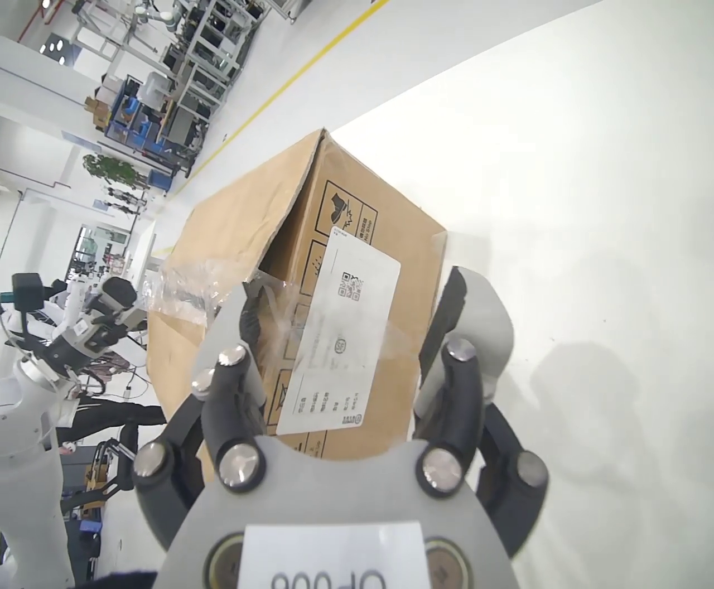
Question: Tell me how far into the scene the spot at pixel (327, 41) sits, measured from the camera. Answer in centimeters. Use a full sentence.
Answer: In camera coordinates, the spot at pixel (327, 41) has a depth of 205.9 centimeters.

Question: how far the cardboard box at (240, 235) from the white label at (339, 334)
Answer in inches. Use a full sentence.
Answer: The white label at (339, 334) lies at a distance from the cardboard box at (240, 235) of about 3.7 inches.

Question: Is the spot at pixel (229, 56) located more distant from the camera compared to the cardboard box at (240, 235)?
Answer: yes

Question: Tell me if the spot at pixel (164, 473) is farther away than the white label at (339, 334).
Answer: no

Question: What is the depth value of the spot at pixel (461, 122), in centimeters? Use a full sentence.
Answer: In this image, the depth of the spot at pixel (461, 122) is roughly 27.7 centimeters.

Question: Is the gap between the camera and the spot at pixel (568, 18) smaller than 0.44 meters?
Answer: yes

